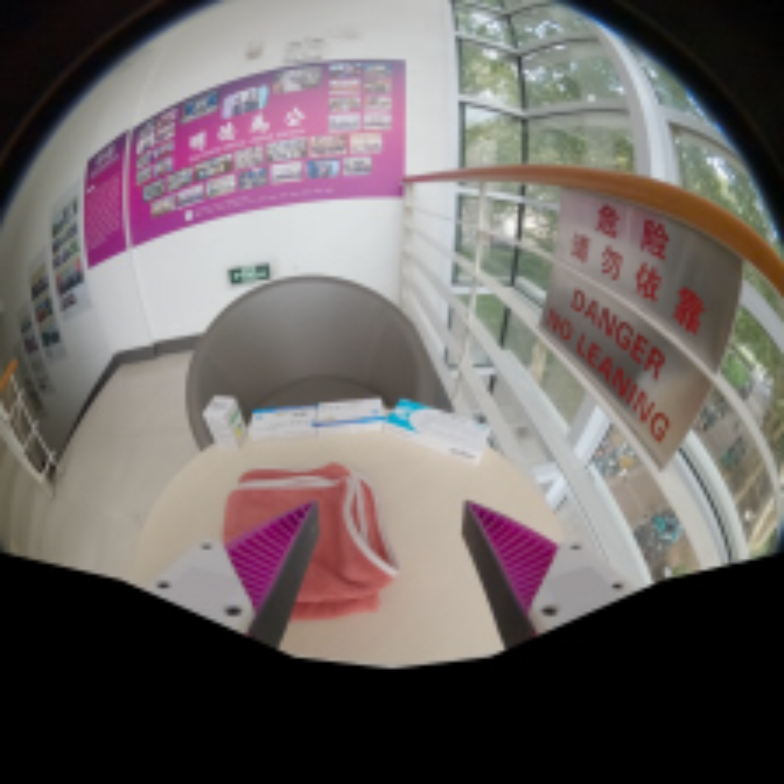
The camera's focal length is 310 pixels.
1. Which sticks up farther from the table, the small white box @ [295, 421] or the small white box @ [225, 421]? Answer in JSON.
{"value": "small white box @ [225, 421]"}
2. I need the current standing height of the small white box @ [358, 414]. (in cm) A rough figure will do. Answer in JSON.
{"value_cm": 2}
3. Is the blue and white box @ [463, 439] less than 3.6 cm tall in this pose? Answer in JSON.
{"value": true}
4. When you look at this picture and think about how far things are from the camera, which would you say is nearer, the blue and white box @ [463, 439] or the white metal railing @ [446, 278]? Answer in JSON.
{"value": "blue and white box"}
